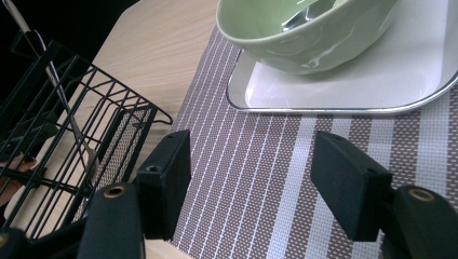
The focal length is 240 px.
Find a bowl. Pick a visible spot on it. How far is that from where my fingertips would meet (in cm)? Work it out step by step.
Where the fingertips would meet: pixel (247, 143), depth: about 11.2 cm
Bowl: pixel (301, 37), depth: about 11.8 cm
Forward = object depth - fingertip depth = 11.8 - 11.2 = 0.6 cm
Right of the fingertips: about 2.8 cm
Down from the fingertips: about -5.3 cm
Straight-line distance = sqrt(forward^2 + right^2 + down^2) = sqrt(0.6^2 + 2.8^2 + (-5.3)^2) = 6.0 cm
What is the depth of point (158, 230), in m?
0.072
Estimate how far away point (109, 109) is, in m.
0.409
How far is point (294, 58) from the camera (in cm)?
13.8
